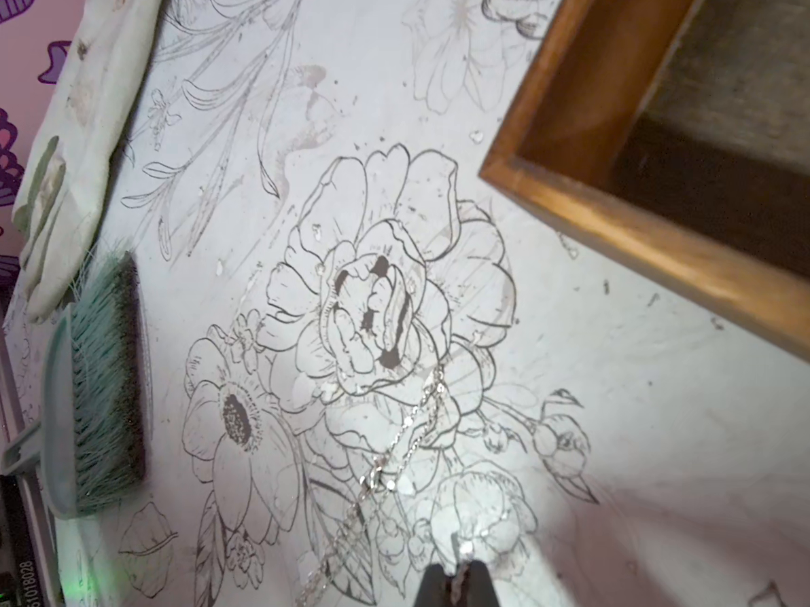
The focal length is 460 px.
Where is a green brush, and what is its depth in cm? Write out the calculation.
Position in the image: (81, 443)
Endpoints: (53, 512), (137, 310)
Apparent size = √((137 − 53)² + (512 − 310)²) = 219 px
Actual size ≈ 12.6 cm
Depth = focal length × actual size / apparent size = 460 × 12.6 / 219 = 26.5 cm
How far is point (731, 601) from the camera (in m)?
0.09
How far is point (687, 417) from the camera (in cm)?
9.7
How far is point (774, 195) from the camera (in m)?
0.09
